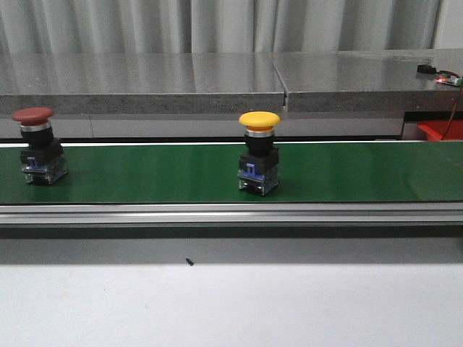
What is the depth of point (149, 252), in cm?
37.8
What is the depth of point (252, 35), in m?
1.206
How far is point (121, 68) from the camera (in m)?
1.308
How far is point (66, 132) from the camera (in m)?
0.705
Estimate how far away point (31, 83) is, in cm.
130.8
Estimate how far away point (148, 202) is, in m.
0.342
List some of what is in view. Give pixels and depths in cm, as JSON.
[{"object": "red tray", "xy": [434, 128], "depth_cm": 66.1}, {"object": "white curtain", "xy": [27, 27], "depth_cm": 127.1}, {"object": "small green circuit board", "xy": [443, 75], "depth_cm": 66.1}]
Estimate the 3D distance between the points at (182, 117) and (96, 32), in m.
0.779
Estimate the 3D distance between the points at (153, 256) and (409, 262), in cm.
26.0
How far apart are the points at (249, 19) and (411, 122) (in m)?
0.720
